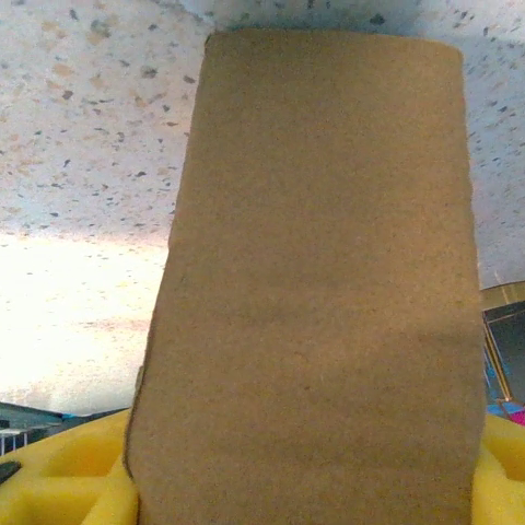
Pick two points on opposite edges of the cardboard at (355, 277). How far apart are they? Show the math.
Real size ≈ 5.1 cm
Endpoints: (163, 277), (476, 277)
Apparent size = 476 - 163 = 313 px
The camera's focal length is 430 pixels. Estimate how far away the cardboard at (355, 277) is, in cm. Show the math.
Depth = focal length × real size / apparent size = 430 × 5.1 / 313 = 7.0 cm
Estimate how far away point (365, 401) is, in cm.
6.4
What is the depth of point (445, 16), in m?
0.10
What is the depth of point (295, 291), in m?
0.07
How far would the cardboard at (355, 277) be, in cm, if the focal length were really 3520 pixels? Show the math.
Depth = focal length × real size / apparent size = 3520 × 5.1 / 313 = 57.4 cm
